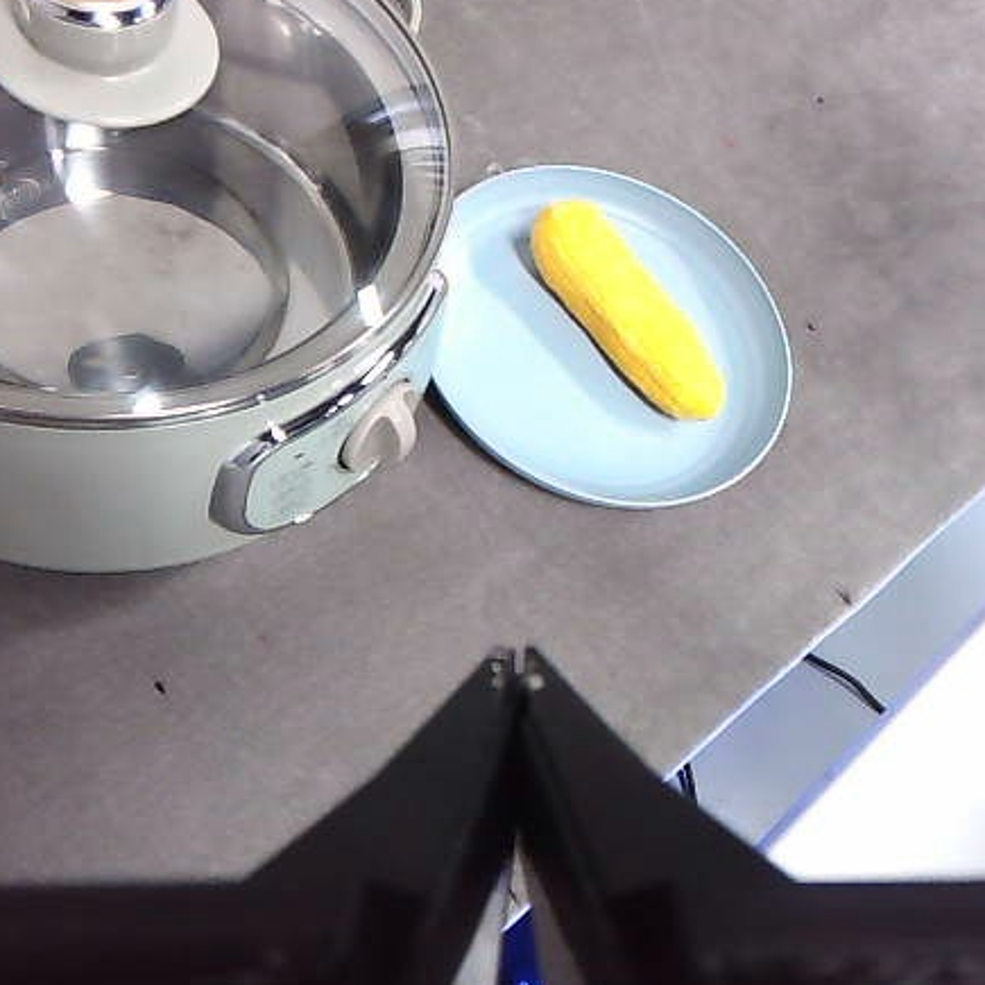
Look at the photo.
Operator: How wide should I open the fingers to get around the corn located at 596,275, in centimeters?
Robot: Just about 4 centimeters.
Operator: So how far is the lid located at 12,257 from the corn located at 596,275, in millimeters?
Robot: Roughly 262 millimeters in a straight line.
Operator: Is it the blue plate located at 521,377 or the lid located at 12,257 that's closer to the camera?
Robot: The lid is closer to the camera.
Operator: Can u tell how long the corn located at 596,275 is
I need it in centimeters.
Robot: close to 13 centimeters
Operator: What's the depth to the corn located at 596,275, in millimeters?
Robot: I'd say 508 millimeters.
